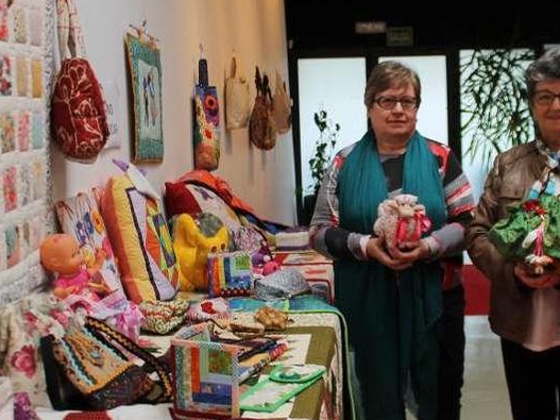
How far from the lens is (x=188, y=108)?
3.79m

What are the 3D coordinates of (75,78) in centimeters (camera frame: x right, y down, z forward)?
(-51, -33, 207)

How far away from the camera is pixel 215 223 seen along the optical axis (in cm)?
304

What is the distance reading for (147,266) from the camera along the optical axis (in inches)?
98.3

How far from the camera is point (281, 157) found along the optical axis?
7.03 meters

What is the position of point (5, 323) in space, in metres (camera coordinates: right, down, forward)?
(-0.55, 0.23, 1.66)

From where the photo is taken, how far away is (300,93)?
833 cm

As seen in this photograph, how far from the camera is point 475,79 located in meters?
7.79

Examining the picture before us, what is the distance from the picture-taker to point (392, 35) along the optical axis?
8020mm

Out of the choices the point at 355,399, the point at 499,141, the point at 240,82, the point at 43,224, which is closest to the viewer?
the point at 43,224

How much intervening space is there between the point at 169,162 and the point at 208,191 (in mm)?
222

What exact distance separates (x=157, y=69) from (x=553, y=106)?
1628mm

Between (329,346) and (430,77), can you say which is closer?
(329,346)

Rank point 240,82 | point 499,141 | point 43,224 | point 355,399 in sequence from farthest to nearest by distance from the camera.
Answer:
point 499,141 → point 240,82 → point 355,399 → point 43,224

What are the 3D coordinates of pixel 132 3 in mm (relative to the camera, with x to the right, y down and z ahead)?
(-524, -734, 2938)

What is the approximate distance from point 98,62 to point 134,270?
0.65m

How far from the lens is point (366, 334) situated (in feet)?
8.28

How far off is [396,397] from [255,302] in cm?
54

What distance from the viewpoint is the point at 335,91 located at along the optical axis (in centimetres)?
826

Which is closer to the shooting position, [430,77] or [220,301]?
[220,301]

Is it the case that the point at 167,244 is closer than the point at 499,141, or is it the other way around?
the point at 167,244

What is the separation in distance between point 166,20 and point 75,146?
151 cm

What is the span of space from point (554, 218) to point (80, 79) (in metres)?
1.25
